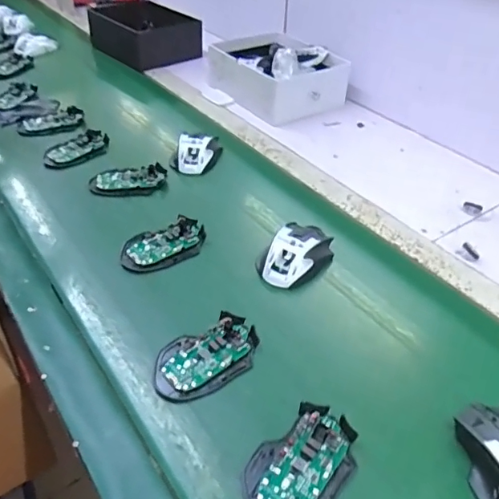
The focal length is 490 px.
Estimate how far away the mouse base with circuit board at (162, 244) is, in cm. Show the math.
Opposite edges: (121, 266), (204, 227)
Real size ≈ 11.8 cm
Apparent size = √((204 - 121)² + (266 - 227)²) = 92 px
Depth = focal length × real size / apparent size = 490 × 11.8 / 92 = 62.8 cm
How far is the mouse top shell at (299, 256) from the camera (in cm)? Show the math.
Opposite edges: (260, 258), (333, 258)
Real size ≈ 9.2 cm
Apparent size = 333 - 260 = 73 px
Depth = focal length × real size / apparent size = 490 × 9.2 / 73 = 61.8 cm
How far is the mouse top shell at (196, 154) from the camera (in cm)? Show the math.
Opposite edges: (172, 155), (220, 155)
Real size ≈ 7.9 cm
Apparent size = 220 - 172 = 48 px
Depth = focal length × real size / apparent size = 490 × 7.9 / 48 = 80.6 cm
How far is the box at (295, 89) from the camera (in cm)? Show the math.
Opposite edges: (207, 51), (344, 104)
Real size ≈ 30.3 cm
Apparent size = √((344 - 207)² + (104 - 51)²) = 147 px
Depth = focal length × real size / apparent size = 490 × 30.3 / 147 = 101.0 cm
